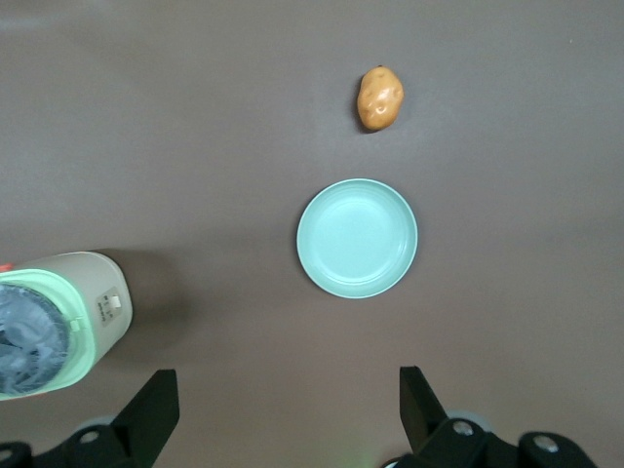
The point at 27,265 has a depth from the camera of 482 mm.
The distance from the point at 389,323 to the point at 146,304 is 418 mm.
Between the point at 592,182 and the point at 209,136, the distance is 654 mm.
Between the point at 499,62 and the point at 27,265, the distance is 753 mm.
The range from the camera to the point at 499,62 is 604 mm.
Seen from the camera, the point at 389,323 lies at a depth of 663 mm.
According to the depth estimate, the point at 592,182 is 645 mm from the camera.
